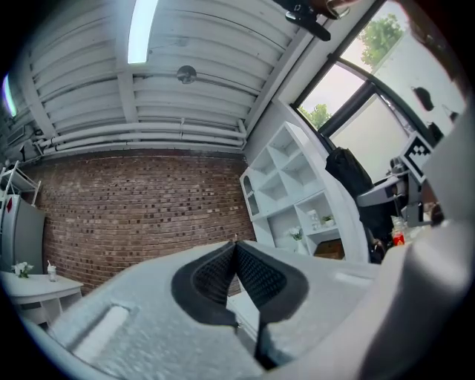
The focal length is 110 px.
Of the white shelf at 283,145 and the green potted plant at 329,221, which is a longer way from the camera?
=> The white shelf.
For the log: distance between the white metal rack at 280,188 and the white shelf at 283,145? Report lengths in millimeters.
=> About 485 mm.
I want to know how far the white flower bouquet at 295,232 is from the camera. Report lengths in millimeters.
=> About 813 mm.
